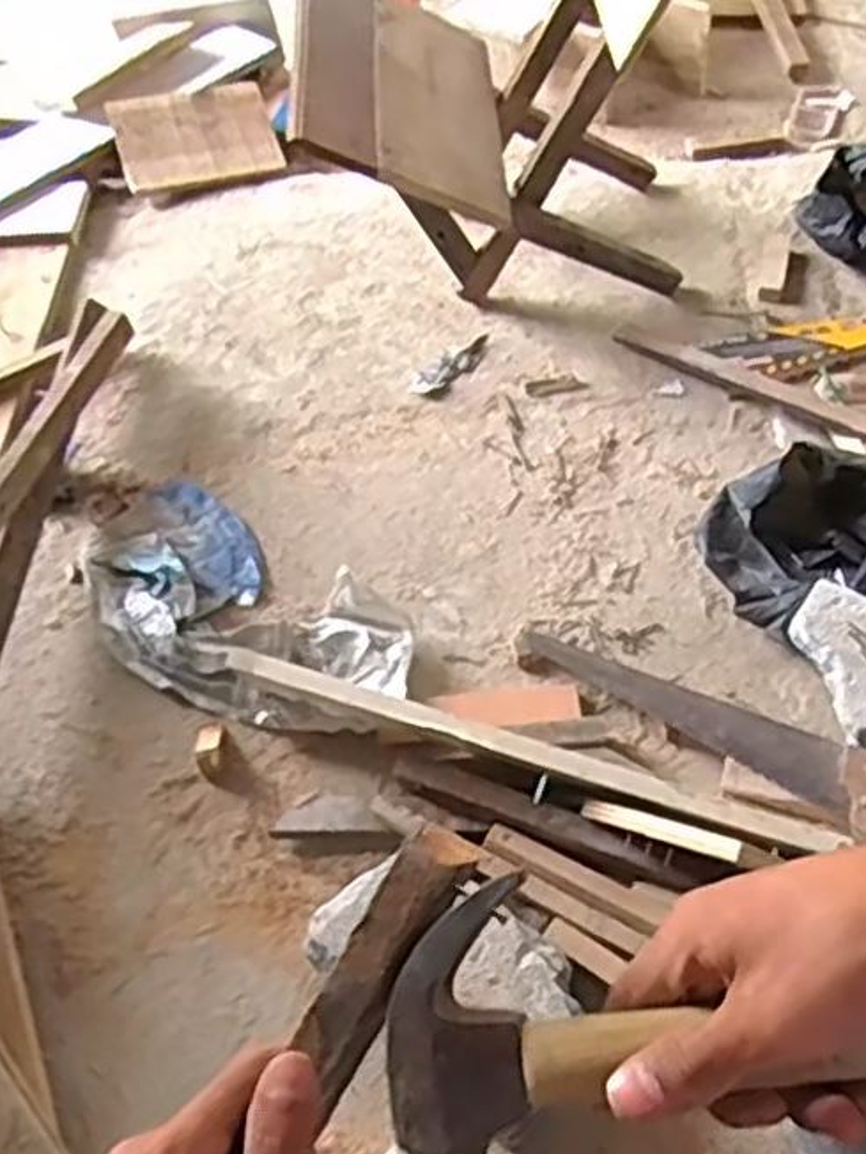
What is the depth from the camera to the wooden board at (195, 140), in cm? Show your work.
Edges: (116, 152), (272, 125)
True span parallel to the image plane ~ 21.0 cm
Apparent span = sqrt((272 - 116)**2 + (152 - 125)**2) = 158 px
Focal length ~ 1080 px
Distance from the camera = focal length * true span / apparent span = 1080 * 21.0 / 158 = 143.5 cm
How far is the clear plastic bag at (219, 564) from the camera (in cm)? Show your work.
Edges: (62, 489), (408, 689)
True span parallel to the image plane ~ 36.9 cm
Apparent span = sqrt((408 - 62)**2 + (689 - 489)**2) = 400 px
Distance from the camera = focal length * true span / apparent span = 1080 * 36.9 / 400 = 99.6 cm
